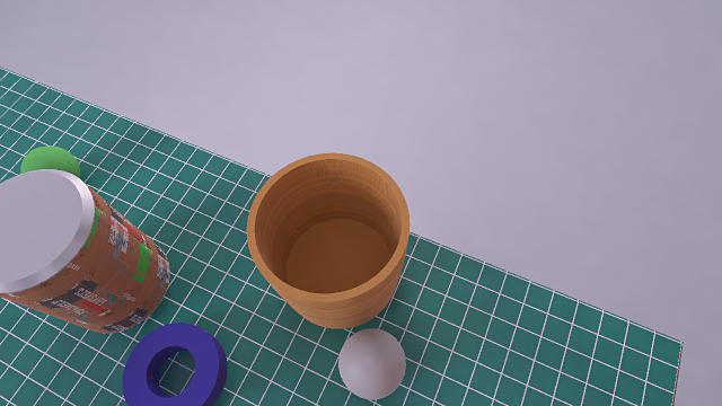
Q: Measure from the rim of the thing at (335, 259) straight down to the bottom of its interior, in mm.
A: 80
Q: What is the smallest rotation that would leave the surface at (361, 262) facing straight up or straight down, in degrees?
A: 0
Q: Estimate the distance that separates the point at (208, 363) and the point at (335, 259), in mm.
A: 110
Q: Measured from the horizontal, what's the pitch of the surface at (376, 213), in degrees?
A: 87
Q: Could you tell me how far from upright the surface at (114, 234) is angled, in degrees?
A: 0
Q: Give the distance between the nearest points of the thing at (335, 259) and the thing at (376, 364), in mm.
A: 7
